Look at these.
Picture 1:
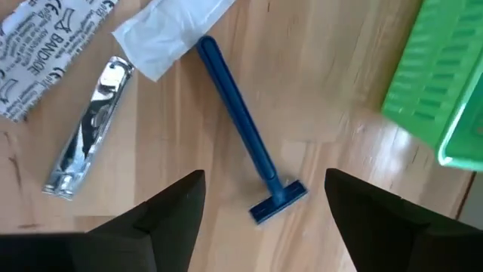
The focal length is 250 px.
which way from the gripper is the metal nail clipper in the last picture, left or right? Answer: left
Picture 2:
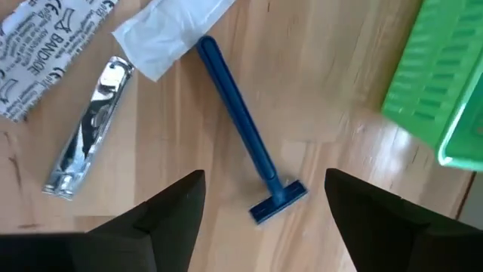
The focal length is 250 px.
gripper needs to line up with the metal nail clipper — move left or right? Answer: left
